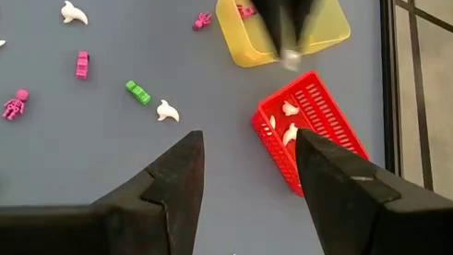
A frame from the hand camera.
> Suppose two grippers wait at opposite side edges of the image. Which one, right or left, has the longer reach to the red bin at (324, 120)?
Left.
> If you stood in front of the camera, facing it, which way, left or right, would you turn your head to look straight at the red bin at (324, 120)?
Left.
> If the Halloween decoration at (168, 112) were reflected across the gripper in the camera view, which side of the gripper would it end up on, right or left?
Right.
